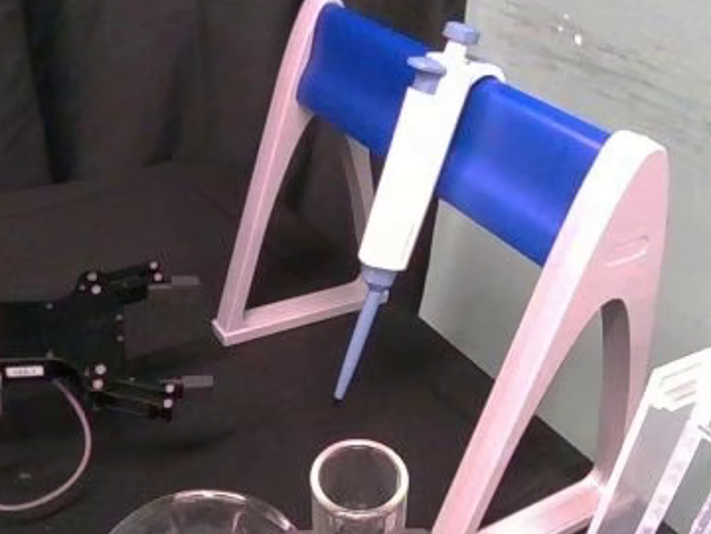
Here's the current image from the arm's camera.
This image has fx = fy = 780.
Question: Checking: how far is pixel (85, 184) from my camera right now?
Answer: roughly 0.866 metres

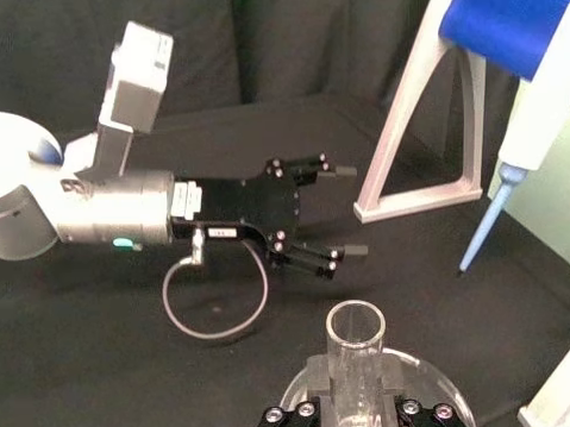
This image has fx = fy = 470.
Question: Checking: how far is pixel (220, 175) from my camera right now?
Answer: roughly 0.621 metres

